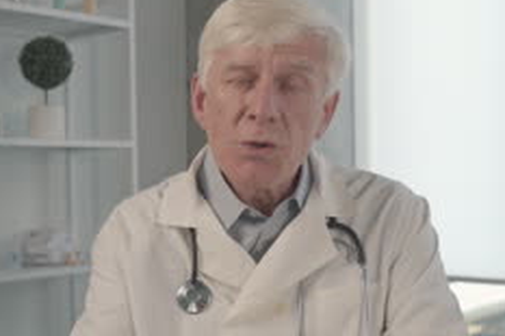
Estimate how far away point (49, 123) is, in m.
2.936
